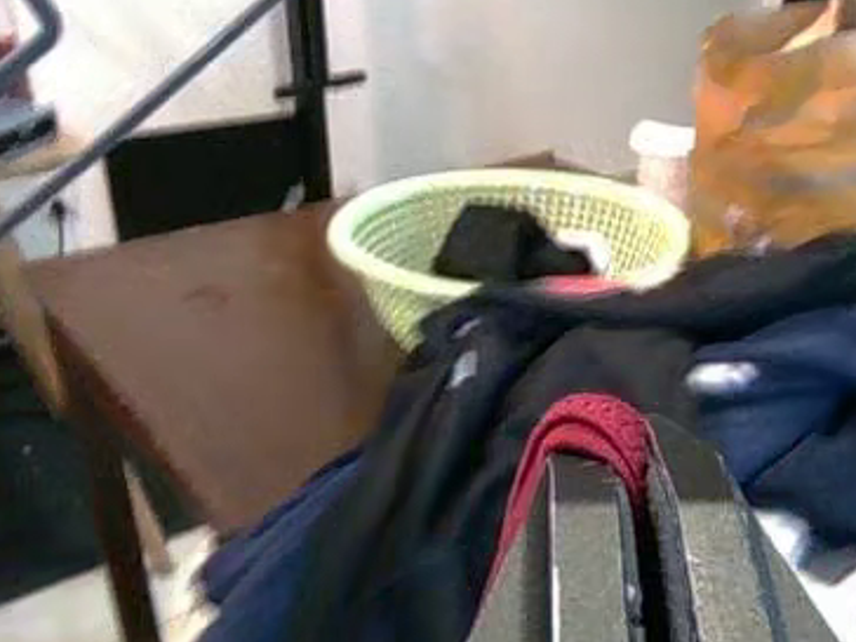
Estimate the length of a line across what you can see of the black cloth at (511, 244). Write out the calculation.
Actual size ≈ 11.4 cm
Endpoints: (445, 238), (581, 252)
Size in pixels = √((581 - 445)² + (252 - 238)²) = 137 px
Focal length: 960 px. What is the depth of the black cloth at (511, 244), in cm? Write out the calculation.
Depth = focal length × actual size / size in pixels = 960 × 11.4 / 137 = 79.9 cm
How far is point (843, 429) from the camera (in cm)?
34.9
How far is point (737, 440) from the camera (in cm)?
34.2
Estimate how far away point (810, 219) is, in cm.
68.4
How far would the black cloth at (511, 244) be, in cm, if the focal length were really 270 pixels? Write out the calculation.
Depth = focal length × actual size / size in pixels = 270 × 11.4 / 137 = 22.5 cm
